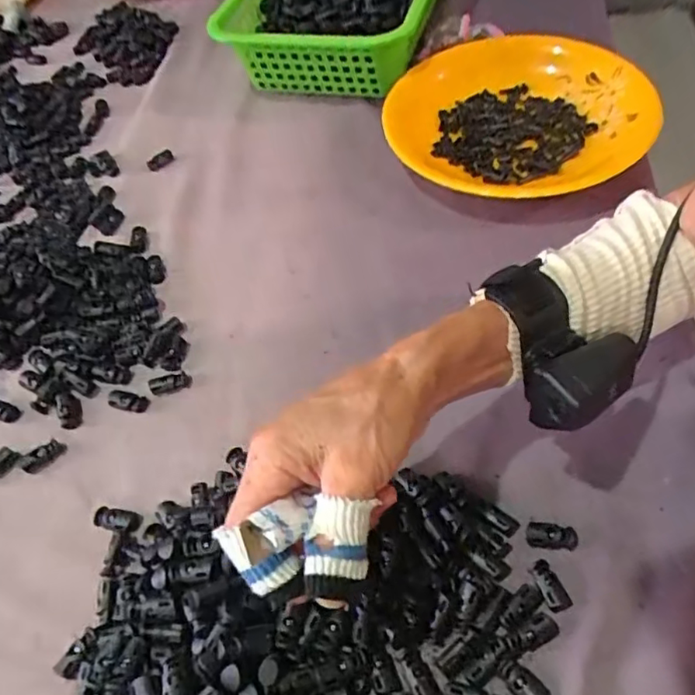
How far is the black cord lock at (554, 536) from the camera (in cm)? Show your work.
Opposite edges: (524, 533), (578, 540)
Real span ≈ 3.2 cm
Span in pixels = √((578 − 524)² + (540 − 533)²) = 54 px
Focal length ≈ 590 px
Distance from the camera = focal length × real span / span in pixels = 590 × 3.2 / 54 = 35.0 cm
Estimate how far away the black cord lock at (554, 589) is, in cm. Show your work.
Opposite edges: (535, 562), (564, 611)
Real span ≈ 3.2 cm
Span in pixels = √((564 − 535)² + (611 − 562)²) = 57 px
Distance from the camera = focal length × real span / span in pixels = 590 × 3.2 / 57 = 33.1 cm
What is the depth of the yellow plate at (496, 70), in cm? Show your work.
Opposite edges: (381, 116), (664, 116)
Real span ≈ 26.5 cm
Span in pixels = 664 − 381 = 283 px
Distance from the camera = focal length × real span / span in pixels = 590 × 26.5 / 283 = 55.2 cm
